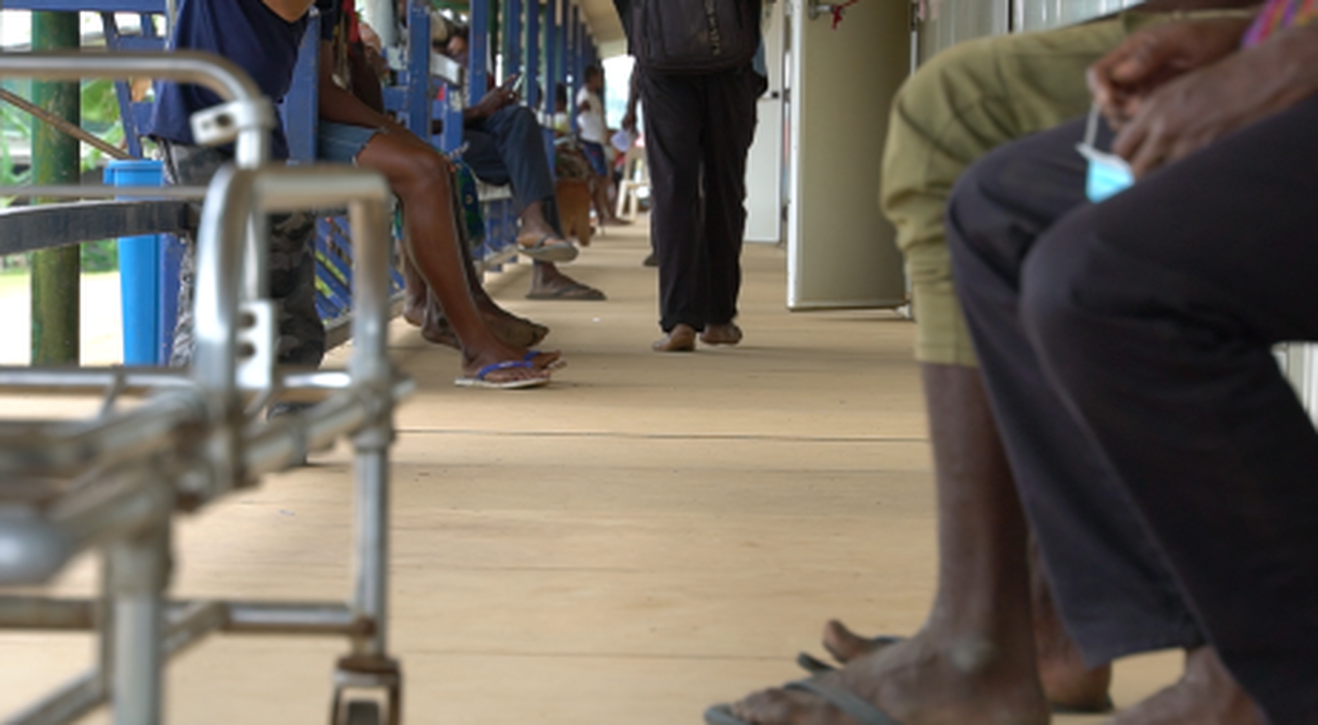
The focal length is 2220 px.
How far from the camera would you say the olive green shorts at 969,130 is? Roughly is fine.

Around 2.3 m

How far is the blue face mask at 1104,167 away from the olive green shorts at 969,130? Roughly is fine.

Around 0.3 m

